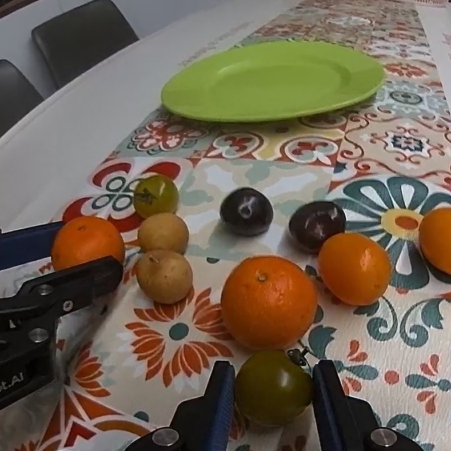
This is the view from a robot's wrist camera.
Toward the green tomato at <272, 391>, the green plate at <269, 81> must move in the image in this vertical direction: down.
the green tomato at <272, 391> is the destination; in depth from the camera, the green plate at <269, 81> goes closer
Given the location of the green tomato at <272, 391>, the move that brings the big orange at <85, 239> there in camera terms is 9.0 centimetres right, 5.5 centimetres down and 4.3 centimetres back.
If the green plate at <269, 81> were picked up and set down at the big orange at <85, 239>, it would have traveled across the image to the left.
